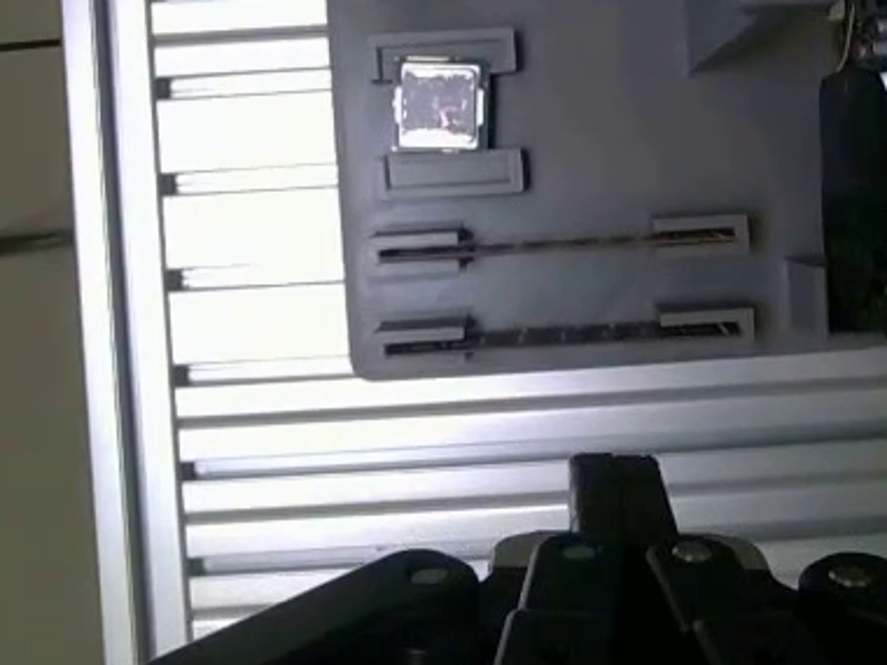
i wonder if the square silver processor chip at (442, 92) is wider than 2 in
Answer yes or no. no
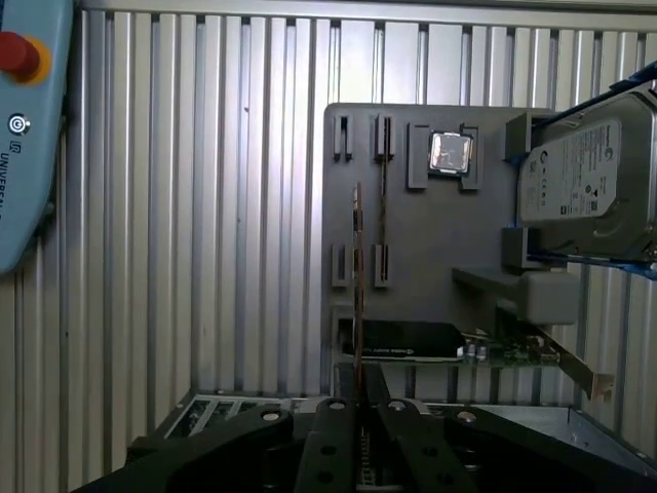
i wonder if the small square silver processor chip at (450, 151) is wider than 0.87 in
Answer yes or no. yes
